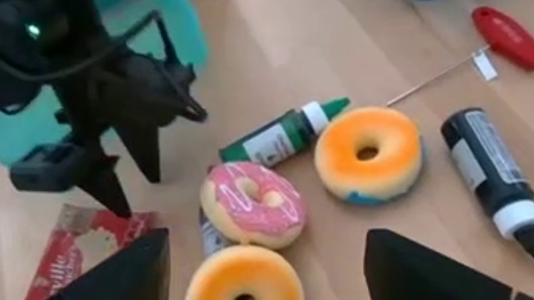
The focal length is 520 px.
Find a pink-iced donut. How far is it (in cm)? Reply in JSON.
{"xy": [251, 200], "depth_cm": 38.1}
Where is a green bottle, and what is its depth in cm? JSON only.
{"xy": [282, 136], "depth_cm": 43.7}
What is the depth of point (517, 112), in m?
0.402
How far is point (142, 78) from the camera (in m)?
0.384
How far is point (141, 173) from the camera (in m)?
0.514
